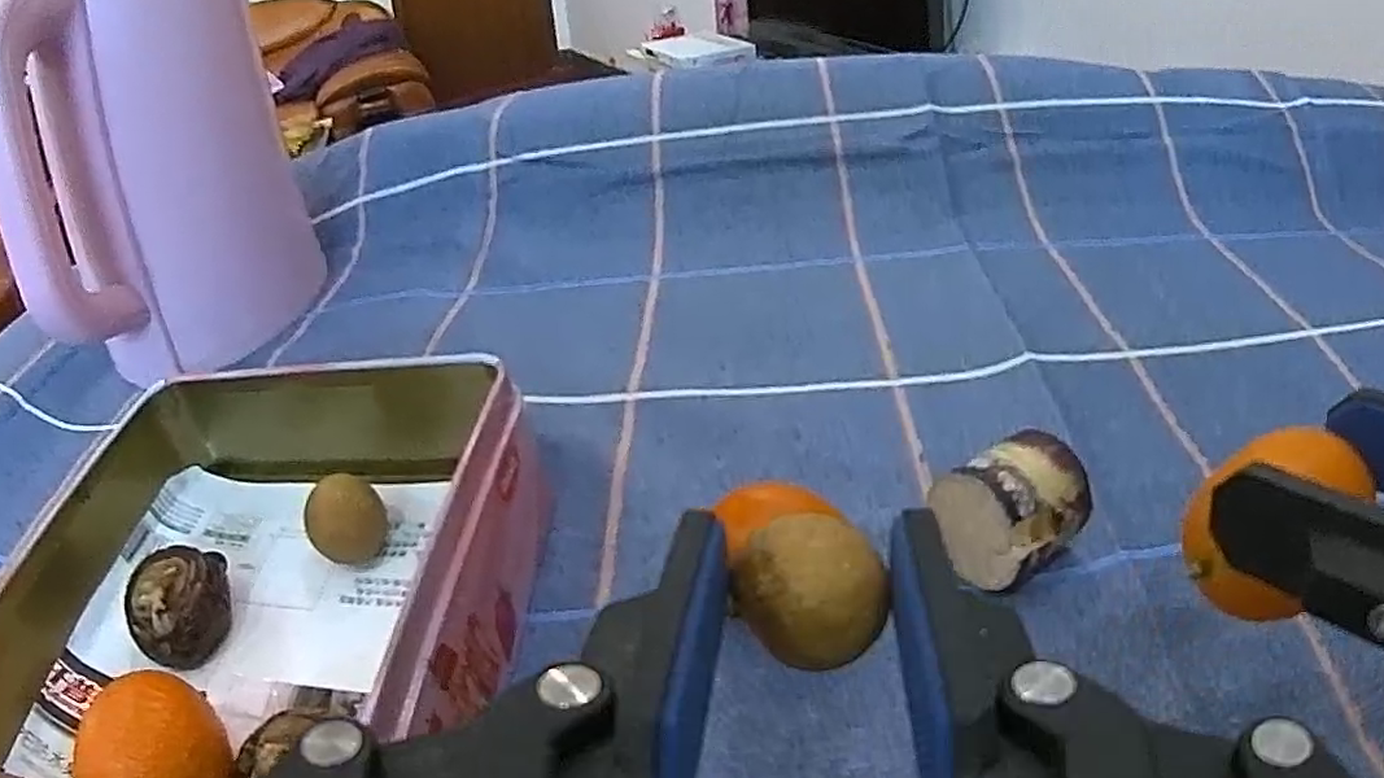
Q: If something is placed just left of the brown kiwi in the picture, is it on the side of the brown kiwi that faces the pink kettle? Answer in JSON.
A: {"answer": "yes"}
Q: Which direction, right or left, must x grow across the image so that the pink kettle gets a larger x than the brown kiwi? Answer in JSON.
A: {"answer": "left"}
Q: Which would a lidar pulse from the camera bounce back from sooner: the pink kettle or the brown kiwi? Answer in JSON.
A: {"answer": "the brown kiwi"}
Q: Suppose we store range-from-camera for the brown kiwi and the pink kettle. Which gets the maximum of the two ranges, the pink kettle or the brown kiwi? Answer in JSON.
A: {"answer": "the pink kettle"}
